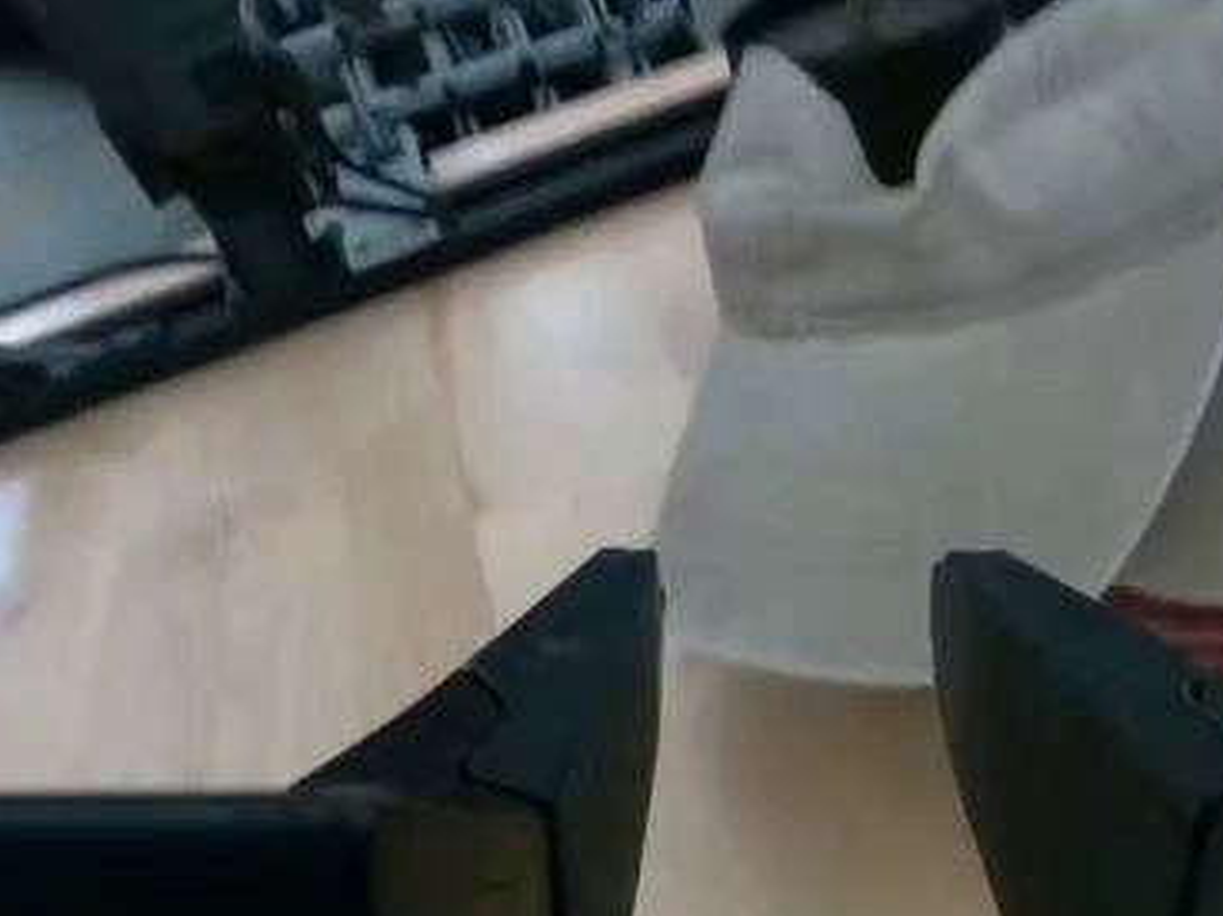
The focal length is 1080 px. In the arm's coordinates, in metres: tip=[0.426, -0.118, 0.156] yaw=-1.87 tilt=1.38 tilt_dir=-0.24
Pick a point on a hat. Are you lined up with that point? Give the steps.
Hat: at (1124, 284)
Going straight down, the gripper lands: below the image
Gap right in the image: about 0.071 m
Gap up in the image: about 0.127 m
Image right, in the arm's axes = (cos(yaw), sin(yaw)) = (cos(-1.87), sin(-1.87)) = (-0.295, -0.956)
Image up, in the arm's axes = (-sin(yaw), cos(yaw)) = (0.956, -0.295)
Move = gap right * image right + gap up * image up = 0.071 * (-0.295, -0.956) + 0.127 * (0.956, -0.295) = (0.100, -0.105) m
Goal = tip + move = (0.426, -0.118) + (0.100, -0.105) = (0.526, -0.223) m
Distance to move = sqrt(0.100^2 + (-0.105)^2) = 0.145 m
Lined up (within 0.02 m)? 0.145 >= 0.02, so no
